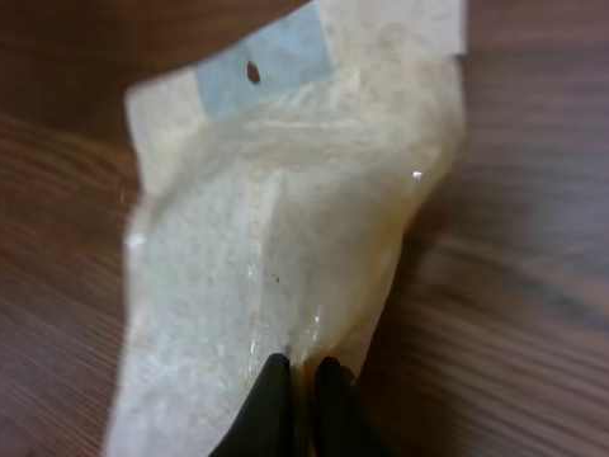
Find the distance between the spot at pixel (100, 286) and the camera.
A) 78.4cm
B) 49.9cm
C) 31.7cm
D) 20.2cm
D) 20.2cm
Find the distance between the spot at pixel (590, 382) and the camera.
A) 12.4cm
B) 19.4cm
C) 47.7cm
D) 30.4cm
A) 12.4cm
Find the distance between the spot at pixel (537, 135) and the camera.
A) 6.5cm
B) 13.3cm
B) 13.3cm
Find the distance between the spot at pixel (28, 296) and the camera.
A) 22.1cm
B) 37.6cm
A) 22.1cm
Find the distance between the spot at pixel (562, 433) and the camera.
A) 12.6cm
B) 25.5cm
A) 12.6cm
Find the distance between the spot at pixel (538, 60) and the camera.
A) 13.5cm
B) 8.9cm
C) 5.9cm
A) 13.5cm
